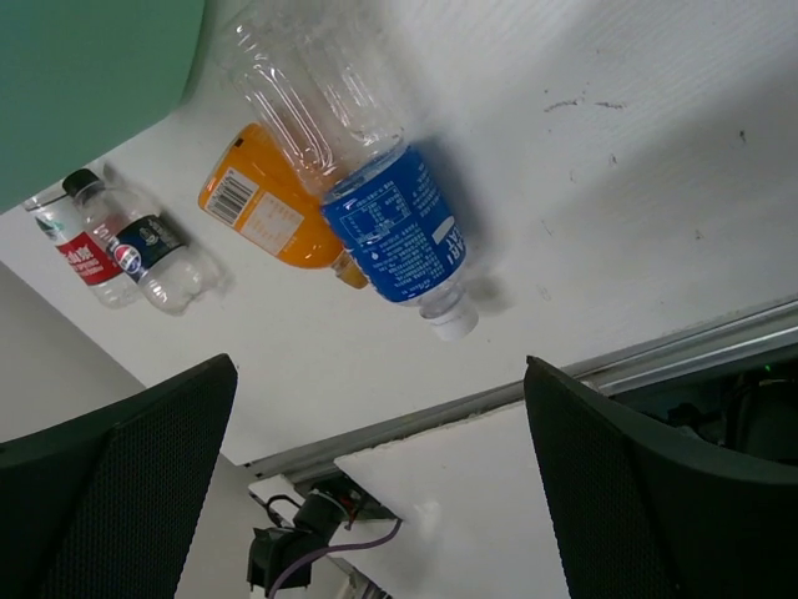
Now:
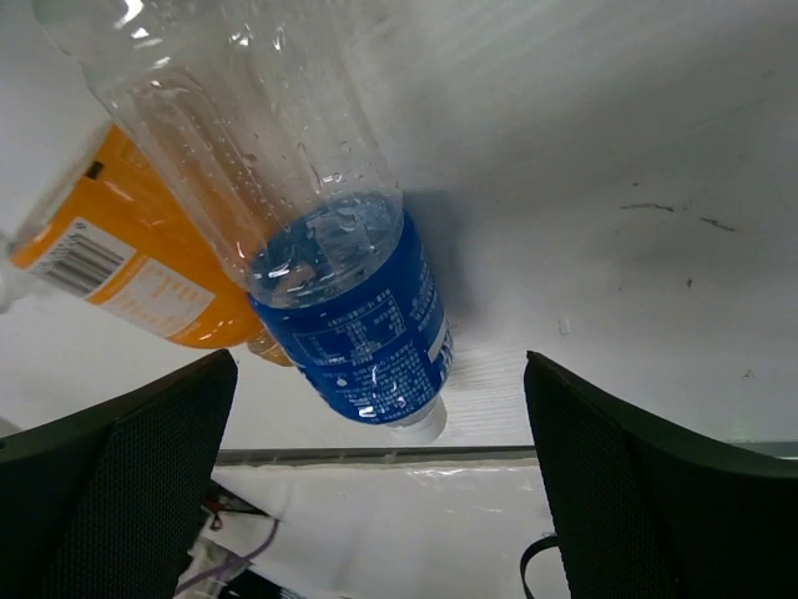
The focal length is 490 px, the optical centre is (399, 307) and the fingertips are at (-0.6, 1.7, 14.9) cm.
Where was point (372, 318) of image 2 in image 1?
[383, 200]
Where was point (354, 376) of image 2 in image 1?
[381, 248]
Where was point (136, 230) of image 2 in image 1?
[259, 174]
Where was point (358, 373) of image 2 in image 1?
[383, 246]
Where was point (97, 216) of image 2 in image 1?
[239, 166]
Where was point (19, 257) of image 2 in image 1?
[201, 199]
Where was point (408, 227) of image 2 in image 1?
[410, 151]
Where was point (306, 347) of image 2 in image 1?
[348, 228]
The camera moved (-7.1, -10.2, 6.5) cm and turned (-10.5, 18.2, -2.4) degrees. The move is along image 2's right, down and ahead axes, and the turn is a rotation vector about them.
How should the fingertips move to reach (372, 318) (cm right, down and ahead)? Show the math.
Same point in image 1: (383, 200)
Lens distortion: small
Corrected for the turn = (383, 200) rotated by (10.5, -18.2, 2.4) degrees = (221, 85)
Disparity in y = 85 - 318 = -233 px
Pixels from centre = 85 - 307 = -222 px
Depth = (focal length · move down - pixels from centre · move ahead) / disparity = (490 · (-10.2) - (-222) · 6.5) / (-233) = (-4998 - (-1443)) / (-233) = -3555 / (-233) = 15.3 cm
Right of the camera = (x - centre x) · depth / focal length = (372 - 399) · 15.3 / 490 = -0.8 cm
Down from the camera = (y - centre y) · depth / focal length = (318 - 307) · 15.3 / 490 = 0.3 cm
Offset = (right, down, depth) - fingertips = (-0.8, 0.3, 15.3) - (-0.6, 1.7, 14.9) = (-0.2, -1.4, 0.4) cm
If I closed now, would that point be between the fingertips? maybe
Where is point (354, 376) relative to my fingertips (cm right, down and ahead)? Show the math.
Same point in image 1: (381, 248)
Lens distortion: small
Corrected for the turn = (381, 248) rotated by (10.5, -18.2, 2.4) degrees = (218, 141)
Disparity in y = 141 - 376 = -235 px
Pixels from centre = 141 - 307 = -166 px
Depth = (focal length · move down - pixels from centre · move ahead) / disparity = (490 · (-10.2) - (-166) · 6.5) / (-235) = (-4998 - (-1079)) / (-235) = -3919 / (-235) = 16.7 cm
Right of the camera = (x - centre x) · depth / focal length = (354 - 399) · 16.7 / 490 = -1.5 cm
Down from the camera = (y - centre y) · depth / focal length = (376 - 307) · 16.7 / 490 = 2.4 cm
Offset = (right, down, depth) - fingertips = (-1.5, 2.4, 16.7) - (-0.6, 1.7, 14.9) = (-0.9, 0.7, 1.8) cm
If I closed now, would that point be between the fingertips? no
